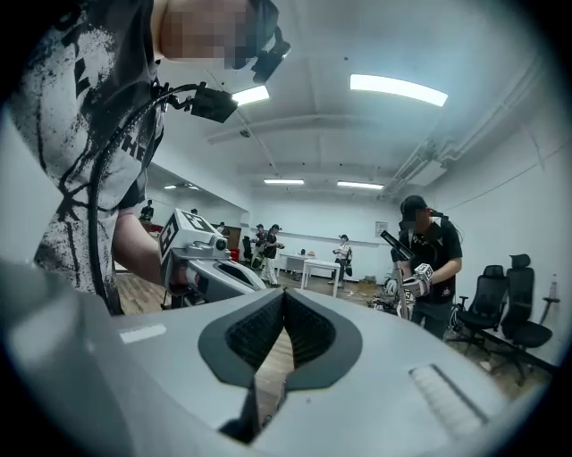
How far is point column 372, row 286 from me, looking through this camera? 365.4 centimeters
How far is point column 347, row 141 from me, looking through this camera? 255.6 centimeters
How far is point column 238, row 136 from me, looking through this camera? 274.7 centimeters
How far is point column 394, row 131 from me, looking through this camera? 192.4 centimeters
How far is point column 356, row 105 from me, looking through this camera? 175.6 centimeters
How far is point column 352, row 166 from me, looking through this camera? 325.7 centimeters
